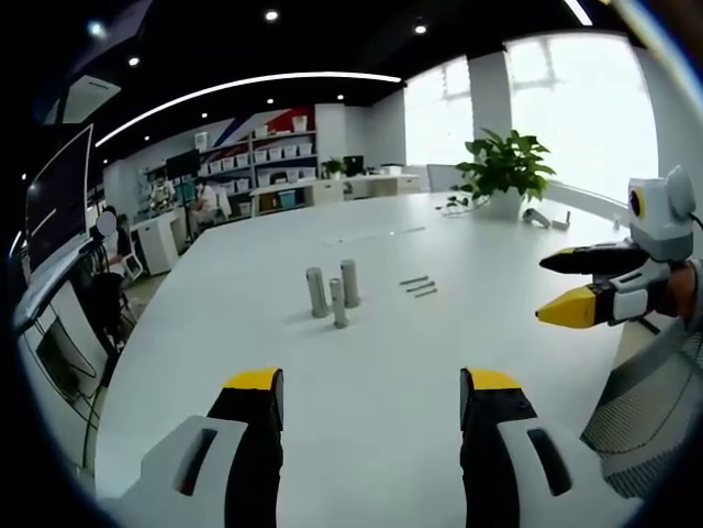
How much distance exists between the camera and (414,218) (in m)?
0.774

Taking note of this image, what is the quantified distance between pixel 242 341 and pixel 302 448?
0.167 metres

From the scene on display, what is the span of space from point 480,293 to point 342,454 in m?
0.298

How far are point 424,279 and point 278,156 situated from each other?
16.196 ft

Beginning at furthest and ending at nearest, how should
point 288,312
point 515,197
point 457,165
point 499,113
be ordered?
point 499,113 → point 457,165 → point 515,197 → point 288,312

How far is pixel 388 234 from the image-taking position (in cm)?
61.4

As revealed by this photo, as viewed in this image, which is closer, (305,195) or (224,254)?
(224,254)

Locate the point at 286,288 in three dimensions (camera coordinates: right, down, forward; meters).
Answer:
(-0.136, 0.032, 0.376)

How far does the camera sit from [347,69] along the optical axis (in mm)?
3218

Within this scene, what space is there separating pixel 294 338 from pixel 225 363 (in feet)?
0.308

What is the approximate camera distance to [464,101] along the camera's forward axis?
248.5 cm

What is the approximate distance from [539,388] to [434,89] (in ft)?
13.869

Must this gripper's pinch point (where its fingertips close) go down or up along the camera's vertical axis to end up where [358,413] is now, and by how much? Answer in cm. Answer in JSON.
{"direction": "down", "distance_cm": 6.5}

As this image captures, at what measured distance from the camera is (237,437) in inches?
2.02

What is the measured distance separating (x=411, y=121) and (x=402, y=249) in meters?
4.226

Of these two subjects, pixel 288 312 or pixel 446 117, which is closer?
pixel 288 312

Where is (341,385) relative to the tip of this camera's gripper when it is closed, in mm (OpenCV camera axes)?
(-28, 52, 87)

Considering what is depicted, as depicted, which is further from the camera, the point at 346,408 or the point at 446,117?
the point at 446,117

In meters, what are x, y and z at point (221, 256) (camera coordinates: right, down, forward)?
(-0.392, -0.034, 0.541)

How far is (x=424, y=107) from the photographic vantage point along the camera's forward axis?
3.246 m

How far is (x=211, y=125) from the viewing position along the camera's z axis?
3.699 m

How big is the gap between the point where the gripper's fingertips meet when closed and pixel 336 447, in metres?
0.090

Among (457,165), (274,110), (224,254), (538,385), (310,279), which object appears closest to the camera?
(538,385)

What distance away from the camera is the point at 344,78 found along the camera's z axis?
3696mm

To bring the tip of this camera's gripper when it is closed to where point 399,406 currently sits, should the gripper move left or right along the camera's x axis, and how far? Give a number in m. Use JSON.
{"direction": "right", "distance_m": 0.025}

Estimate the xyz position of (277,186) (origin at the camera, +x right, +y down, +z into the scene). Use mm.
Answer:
(-1346, -1252, 3177)

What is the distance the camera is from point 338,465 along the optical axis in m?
0.128
